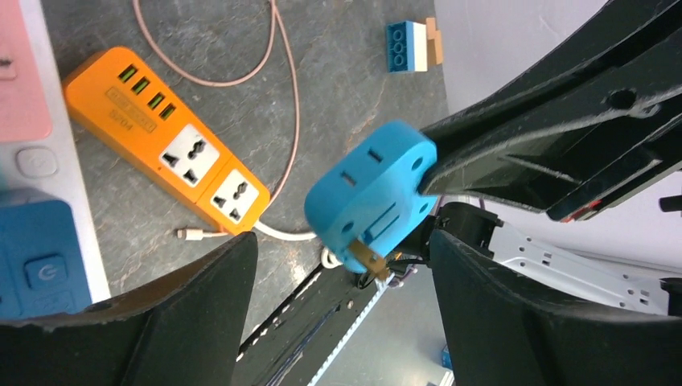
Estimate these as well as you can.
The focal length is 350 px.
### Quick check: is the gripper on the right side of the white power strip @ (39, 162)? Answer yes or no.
Yes.

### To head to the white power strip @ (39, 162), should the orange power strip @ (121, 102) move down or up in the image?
Down.

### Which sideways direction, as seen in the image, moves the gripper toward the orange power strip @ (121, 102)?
Left.

